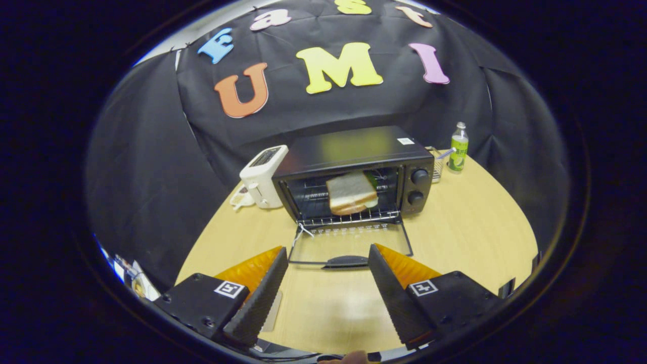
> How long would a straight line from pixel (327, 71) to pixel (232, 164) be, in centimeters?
My estimate is 72.0 cm.
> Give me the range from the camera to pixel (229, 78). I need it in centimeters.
Estimated at 51.8 cm.
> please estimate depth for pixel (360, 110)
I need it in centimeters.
Pixel (360, 110) sits about 63.3 cm away.
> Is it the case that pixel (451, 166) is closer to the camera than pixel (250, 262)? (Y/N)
N
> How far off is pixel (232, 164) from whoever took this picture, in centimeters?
It's 77.5 cm away.
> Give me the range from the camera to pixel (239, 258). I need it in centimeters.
Looks like 34.7 cm.
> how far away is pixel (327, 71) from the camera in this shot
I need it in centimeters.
Roughly 53.8 cm.
